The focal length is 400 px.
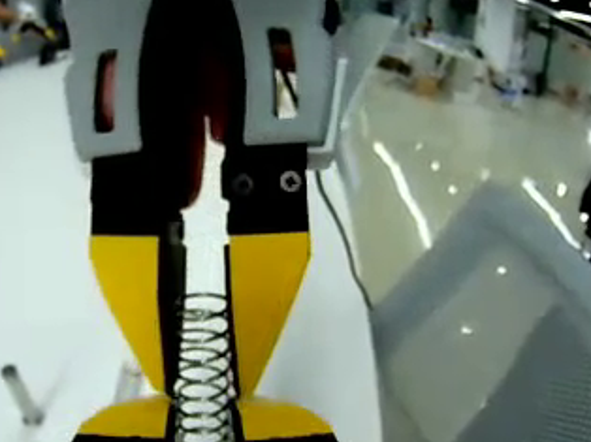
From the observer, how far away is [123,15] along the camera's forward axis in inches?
3.82

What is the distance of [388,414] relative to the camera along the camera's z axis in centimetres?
30.9

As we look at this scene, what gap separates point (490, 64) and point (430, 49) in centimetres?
109.6

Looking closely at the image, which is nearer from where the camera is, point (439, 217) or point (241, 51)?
point (241, 51)

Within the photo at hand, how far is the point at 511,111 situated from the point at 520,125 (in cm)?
71.7

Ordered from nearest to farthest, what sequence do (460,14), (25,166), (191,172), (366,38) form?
(191,172)
(25,166)
(366,38)
(460,14)

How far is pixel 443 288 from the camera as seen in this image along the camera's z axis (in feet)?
1.046

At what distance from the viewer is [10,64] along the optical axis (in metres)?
1.168

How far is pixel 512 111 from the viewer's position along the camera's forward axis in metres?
5.525

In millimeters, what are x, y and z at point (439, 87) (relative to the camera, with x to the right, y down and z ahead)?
(2135, -1825, 5241)

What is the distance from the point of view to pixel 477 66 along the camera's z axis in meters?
5.161

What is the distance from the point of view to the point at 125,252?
0.311 feet

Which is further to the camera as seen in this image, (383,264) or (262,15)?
(383,264)

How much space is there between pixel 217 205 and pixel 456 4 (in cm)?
648.7

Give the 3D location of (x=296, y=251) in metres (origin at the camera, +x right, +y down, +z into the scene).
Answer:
(0.000, 0.007, 0.098)

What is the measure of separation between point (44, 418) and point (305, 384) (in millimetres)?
190

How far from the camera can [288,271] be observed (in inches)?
3.87
